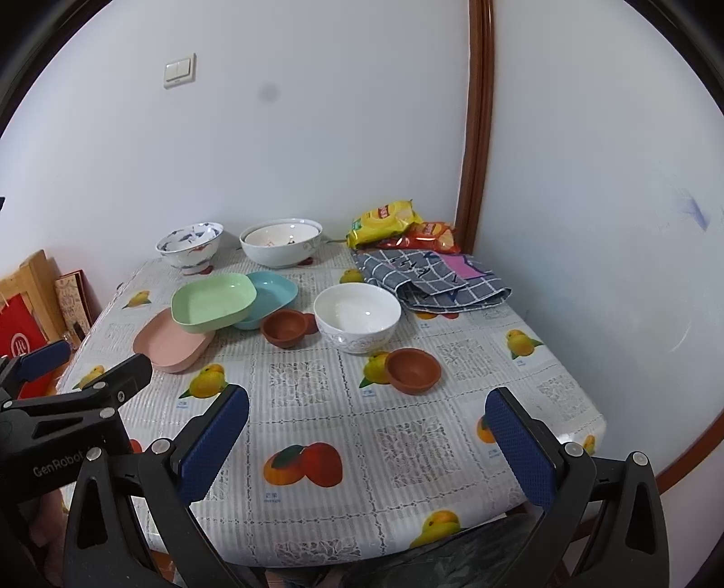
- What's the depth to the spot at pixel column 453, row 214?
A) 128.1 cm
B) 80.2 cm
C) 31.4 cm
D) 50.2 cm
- B) 80.2 cm
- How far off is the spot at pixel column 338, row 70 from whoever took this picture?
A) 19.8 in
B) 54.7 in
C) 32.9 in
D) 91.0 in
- A) 19.8 in
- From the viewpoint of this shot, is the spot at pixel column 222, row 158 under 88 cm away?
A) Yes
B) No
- A) Yes
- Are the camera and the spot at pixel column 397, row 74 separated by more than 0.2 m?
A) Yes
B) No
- A) Yes
